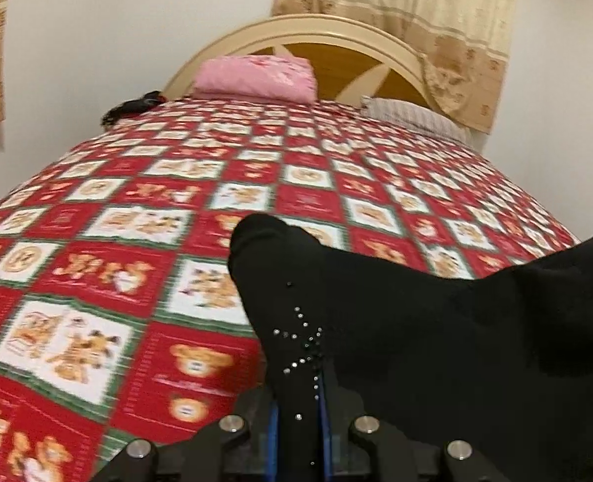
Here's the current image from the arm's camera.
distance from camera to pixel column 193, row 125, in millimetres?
about 802 millimetres

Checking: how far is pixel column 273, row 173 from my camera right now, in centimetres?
about 49.7 centimetres

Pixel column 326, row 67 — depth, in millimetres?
about 1524 millimetres

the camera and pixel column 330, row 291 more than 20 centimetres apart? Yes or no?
no

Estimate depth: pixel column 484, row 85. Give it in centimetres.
about 147.6 centimetres

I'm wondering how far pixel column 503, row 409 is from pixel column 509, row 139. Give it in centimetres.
about 216.4 centimetres

